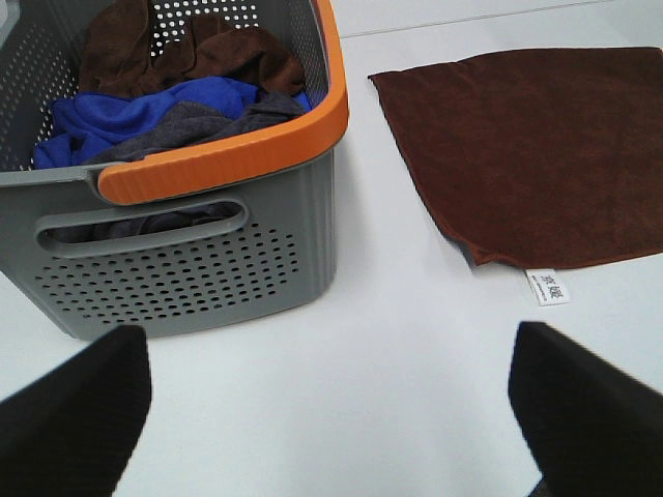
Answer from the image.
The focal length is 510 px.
[request] In the camera's picture, would you move the gripper up or down to point at the dark brown towel @ (212,49)?
[reply] Up
[request] Say how far the tool tip is from the blue cloth @ (90,121). [inches]
[reply] About 16 in
[request] Robot self-check: advance 5 in in gripper direction; still short of the grey perforated laundry basket @ (263,261)? (yes/no)
[reply] Yes
[request] How far forward must the end effector still travel before its fingertips draw level with the dark brown towel @ (212,49) (inches)?
[reply] About 17 in
[request] left/right distance from the fingertips to the dark brown towel @ (212,49)
[inches]
[reply] 4 in left
